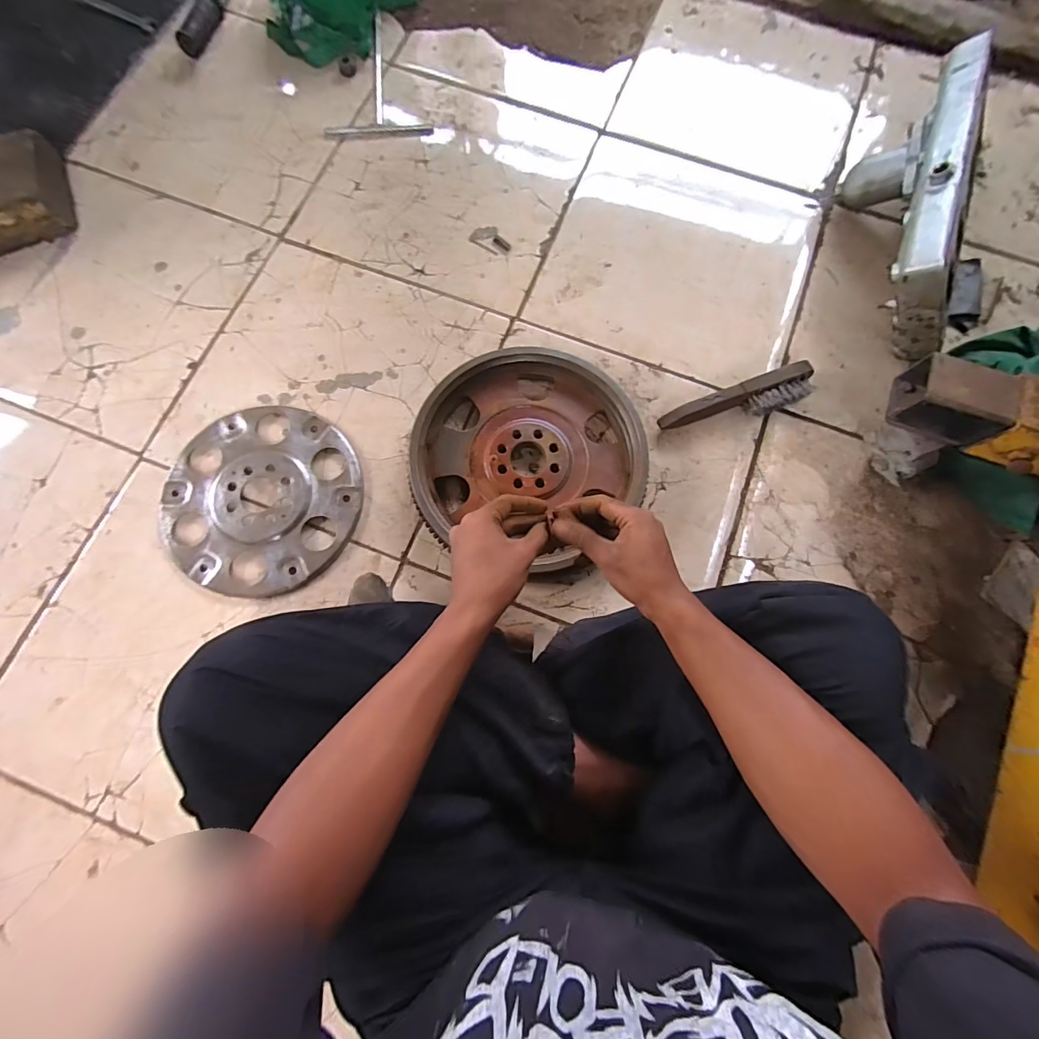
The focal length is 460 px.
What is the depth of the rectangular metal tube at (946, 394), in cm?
54.7
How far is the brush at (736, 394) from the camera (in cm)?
67.2
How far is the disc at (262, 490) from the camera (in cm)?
64.1
